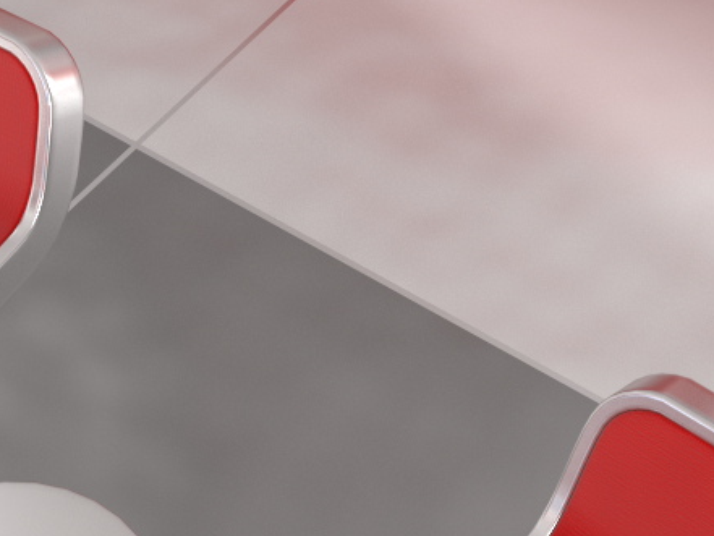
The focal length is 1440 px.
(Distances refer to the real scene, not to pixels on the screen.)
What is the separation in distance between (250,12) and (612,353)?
858 millimetres

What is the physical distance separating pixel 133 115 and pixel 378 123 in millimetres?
371

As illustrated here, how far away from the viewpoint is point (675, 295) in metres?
1.95

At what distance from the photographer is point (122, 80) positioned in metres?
2.28

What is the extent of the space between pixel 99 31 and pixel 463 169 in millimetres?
648

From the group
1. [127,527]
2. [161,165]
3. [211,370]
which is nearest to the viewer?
[127,527]

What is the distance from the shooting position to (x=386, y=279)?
201 centimetres

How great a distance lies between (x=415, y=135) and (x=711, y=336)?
551 millimetres

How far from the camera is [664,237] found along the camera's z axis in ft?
6.61

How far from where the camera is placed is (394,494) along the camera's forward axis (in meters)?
1.80

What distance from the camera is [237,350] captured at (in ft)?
6.40

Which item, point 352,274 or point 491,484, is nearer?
point 491,484

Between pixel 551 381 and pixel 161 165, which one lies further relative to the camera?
pixel 161 165

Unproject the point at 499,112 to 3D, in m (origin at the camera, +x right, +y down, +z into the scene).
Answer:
(0.22, -0.23, 2.18)

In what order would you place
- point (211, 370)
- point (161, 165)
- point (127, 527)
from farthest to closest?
point (161, 165) → point (211, 370) → point (127, 527)

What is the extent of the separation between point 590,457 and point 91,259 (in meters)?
1.28

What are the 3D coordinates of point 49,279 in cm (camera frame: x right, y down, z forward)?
(-43, 2, 205)

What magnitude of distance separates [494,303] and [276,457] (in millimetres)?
372

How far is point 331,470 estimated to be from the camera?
1.83 metres

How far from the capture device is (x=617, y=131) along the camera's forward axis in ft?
7.03

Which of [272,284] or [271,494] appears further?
[272,284]

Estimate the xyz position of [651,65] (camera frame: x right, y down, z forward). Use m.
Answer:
(0.46, -0.31, 2.22)

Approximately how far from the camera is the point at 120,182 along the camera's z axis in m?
2.15
